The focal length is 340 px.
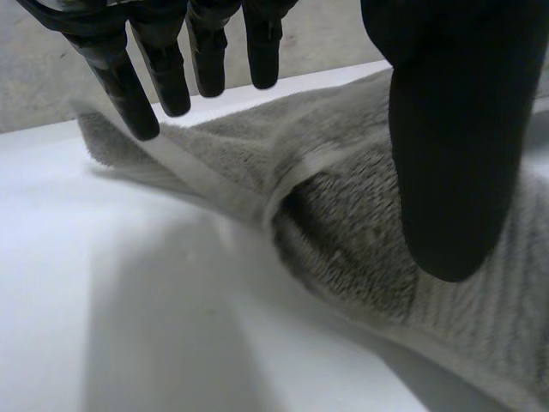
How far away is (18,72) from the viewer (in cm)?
52.5

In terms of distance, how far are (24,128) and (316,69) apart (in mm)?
570

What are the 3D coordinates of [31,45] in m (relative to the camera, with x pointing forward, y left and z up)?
(0.519, 0.379, 0.255)

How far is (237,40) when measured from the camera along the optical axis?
65.0 centimetres

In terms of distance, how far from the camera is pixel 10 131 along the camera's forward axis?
1.798 feet

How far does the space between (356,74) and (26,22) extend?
592 millimetres

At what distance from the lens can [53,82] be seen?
1.803 ft

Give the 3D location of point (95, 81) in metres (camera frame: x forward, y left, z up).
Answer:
(0.575, 0.309, 0.220)

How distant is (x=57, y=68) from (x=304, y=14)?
470 millimetres

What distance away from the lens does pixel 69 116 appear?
57.6cm

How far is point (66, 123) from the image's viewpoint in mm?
566

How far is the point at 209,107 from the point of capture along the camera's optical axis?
57.9 centimetres

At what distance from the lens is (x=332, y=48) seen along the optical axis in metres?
0.745

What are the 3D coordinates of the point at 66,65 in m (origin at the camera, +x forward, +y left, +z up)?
(0.548, 0.343, 0.235)

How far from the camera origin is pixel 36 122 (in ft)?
1.831
